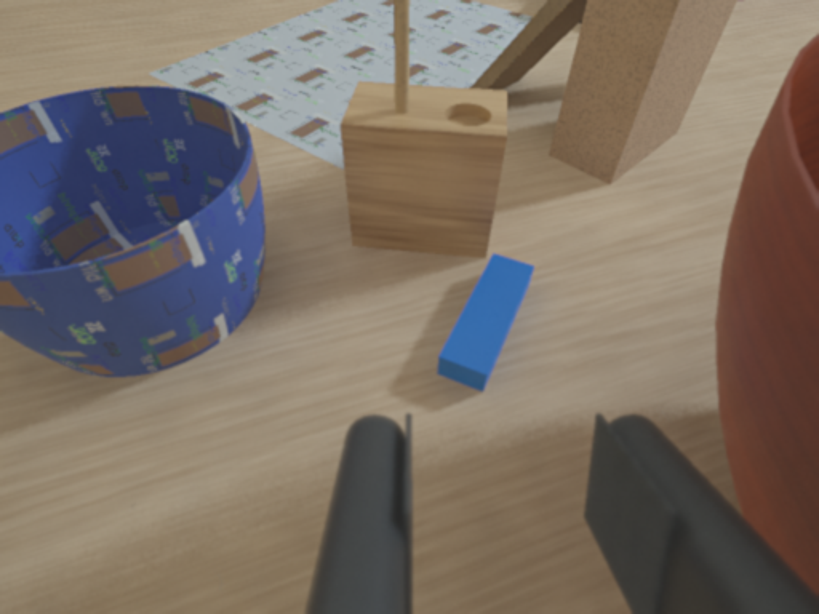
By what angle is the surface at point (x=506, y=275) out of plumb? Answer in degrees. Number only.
90
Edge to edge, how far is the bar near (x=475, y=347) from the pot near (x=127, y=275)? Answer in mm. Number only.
83
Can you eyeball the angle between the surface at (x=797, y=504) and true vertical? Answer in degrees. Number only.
18
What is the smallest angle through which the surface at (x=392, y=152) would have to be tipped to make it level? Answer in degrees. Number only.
90
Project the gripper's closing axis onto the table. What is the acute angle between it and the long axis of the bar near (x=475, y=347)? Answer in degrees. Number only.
65
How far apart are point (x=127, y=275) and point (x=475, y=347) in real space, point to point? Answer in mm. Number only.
124
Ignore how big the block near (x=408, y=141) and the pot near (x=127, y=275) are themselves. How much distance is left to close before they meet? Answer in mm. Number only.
35
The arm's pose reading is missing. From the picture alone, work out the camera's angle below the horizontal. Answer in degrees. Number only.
49
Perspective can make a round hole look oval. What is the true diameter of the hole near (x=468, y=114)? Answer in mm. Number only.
20
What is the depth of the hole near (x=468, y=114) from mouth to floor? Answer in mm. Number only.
6
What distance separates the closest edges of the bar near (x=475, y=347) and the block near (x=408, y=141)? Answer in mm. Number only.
9
